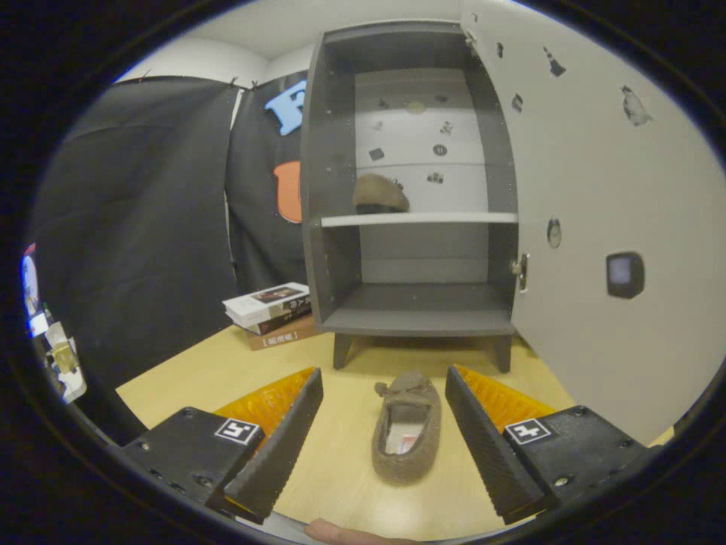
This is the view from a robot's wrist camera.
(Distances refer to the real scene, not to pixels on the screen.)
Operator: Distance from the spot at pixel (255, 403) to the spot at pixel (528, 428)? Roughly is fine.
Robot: Best guess: 12 cm.
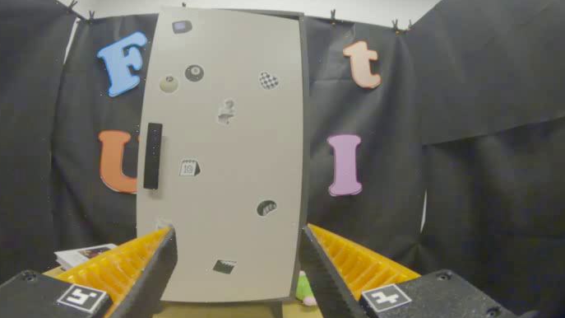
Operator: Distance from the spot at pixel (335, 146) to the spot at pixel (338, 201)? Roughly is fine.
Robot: Best guess: 28 cm.
